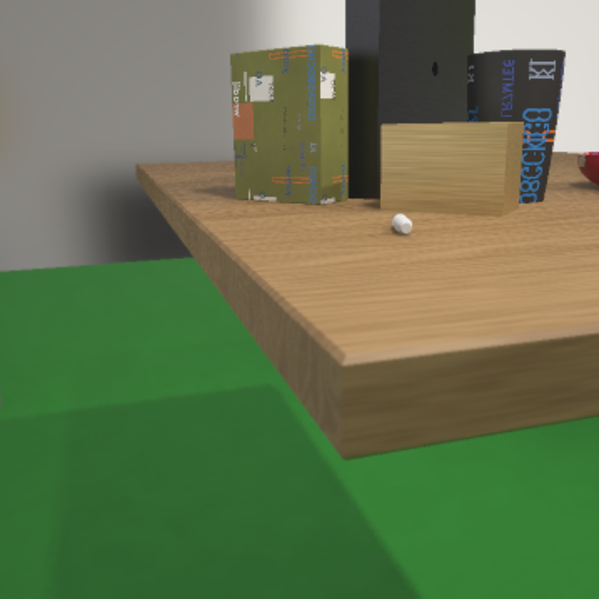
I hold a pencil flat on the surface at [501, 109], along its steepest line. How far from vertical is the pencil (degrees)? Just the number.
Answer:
4
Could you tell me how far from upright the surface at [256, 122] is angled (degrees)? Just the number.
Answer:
0
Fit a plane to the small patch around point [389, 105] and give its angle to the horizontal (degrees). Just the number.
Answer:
90
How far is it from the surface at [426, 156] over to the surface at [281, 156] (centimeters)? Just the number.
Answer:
12.3
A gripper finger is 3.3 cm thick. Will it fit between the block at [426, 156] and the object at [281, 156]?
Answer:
yes
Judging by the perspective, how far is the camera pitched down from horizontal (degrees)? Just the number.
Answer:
15
